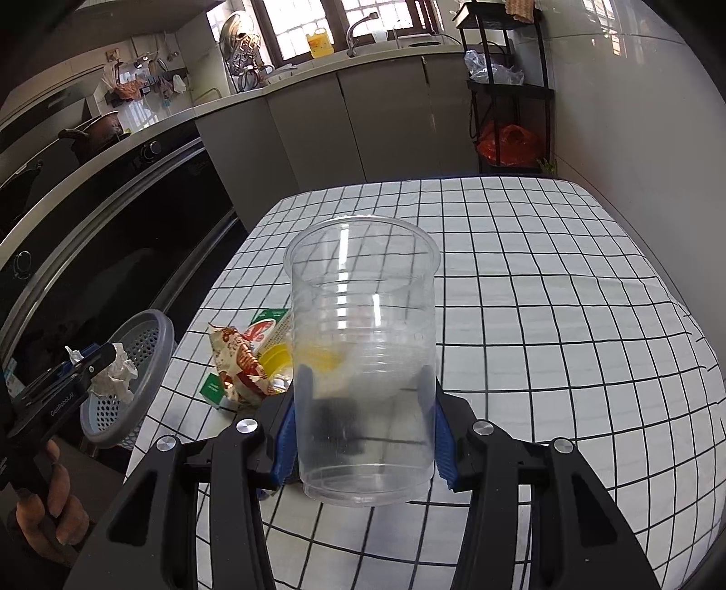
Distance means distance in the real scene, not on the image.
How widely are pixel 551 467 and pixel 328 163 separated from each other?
4.470 feet

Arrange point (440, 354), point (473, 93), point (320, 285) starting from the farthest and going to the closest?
point (473, 93)
point (440, 354)
point (320, 285)

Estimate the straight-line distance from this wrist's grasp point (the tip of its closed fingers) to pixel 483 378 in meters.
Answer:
0.135

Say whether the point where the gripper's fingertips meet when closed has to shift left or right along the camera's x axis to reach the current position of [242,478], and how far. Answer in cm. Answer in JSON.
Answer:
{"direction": "left", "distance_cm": 3.1}

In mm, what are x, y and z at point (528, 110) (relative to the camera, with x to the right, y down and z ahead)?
(579, -705, 665)

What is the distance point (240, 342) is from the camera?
0.213 metres

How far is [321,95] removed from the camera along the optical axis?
927 millimetres

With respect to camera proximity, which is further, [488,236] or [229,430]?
[488,236]

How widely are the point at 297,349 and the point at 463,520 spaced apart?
167 mm

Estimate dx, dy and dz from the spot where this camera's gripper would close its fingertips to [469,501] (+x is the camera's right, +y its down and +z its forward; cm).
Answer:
(7.3, 9.8, 2.4)

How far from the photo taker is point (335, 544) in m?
0.149

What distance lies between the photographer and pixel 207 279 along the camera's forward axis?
76.7cm

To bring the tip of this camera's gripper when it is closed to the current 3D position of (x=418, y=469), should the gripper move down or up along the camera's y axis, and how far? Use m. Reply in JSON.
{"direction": "down", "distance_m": 0.017}

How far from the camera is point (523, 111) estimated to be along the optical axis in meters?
0.719

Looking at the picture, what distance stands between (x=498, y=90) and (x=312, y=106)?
2.602ft

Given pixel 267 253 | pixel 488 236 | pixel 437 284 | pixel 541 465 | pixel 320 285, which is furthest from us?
pixel 267 253

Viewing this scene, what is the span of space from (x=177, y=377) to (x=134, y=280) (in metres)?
0.416

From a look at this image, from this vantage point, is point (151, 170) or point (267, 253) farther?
point (151, 170)

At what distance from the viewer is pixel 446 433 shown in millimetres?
80

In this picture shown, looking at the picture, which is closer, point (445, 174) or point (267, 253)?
point (267, 253)

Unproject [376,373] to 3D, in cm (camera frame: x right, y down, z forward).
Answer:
(0.4, 2.0, 8.7)

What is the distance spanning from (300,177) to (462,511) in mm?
1419

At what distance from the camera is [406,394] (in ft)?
0.286

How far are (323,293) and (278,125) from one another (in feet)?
4.394

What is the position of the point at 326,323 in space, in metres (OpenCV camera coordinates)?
(-0.012, 0.004, 0.092)

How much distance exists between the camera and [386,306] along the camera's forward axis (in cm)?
9.2

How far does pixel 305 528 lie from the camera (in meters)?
0.161
